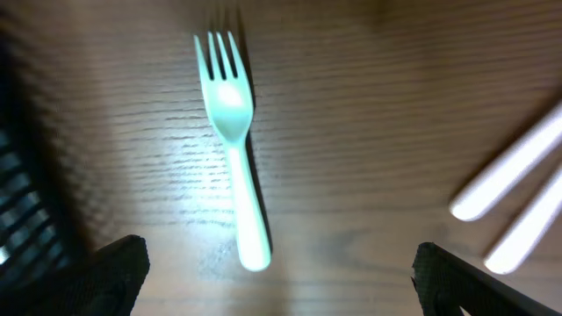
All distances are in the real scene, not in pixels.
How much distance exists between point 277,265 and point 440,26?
0.182 m

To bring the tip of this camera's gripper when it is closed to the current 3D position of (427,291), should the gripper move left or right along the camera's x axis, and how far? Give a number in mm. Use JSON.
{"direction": "right", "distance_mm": 47}

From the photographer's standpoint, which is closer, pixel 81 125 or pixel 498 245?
pixel 81 125

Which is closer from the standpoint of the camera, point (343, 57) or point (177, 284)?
point (343, 57)

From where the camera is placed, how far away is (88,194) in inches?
7.12

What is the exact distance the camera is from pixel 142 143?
166mm

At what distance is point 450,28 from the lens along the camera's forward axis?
141 mm

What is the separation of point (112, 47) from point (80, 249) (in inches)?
5.42

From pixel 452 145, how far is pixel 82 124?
0.707 ft

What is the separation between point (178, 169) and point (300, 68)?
9.4 centimetres

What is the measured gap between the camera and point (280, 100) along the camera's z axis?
0.156m

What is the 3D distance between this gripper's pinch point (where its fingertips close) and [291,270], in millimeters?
132

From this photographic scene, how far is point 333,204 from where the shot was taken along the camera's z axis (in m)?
0.188

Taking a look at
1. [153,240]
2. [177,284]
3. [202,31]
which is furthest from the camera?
[177,284]

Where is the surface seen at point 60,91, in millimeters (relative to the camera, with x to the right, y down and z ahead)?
(-117, -35, 151)

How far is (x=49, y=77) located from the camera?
148mm

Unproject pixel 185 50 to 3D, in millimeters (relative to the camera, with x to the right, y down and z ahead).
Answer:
(-47, -54, 143)

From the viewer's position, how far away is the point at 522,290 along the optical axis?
231 mm

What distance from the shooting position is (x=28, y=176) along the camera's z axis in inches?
6.12

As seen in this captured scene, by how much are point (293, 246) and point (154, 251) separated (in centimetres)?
10.0

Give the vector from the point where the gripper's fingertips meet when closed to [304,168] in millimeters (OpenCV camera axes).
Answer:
(16, -28, 80)

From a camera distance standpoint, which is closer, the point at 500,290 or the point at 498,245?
the point at 500,290

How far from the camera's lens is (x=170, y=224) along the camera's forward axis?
0.193 metres

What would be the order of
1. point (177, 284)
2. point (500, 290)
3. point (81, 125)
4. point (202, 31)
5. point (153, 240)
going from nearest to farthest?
point (500, 290), point (202, 31), point (81, 125), point (153, 240), point (177, 284)

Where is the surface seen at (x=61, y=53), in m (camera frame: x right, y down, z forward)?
(-0.109, -0.052, 0.142)

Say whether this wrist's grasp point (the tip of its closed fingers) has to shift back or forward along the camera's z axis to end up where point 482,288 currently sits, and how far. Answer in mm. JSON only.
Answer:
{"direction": "back", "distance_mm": 29}

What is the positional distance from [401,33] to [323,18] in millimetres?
40
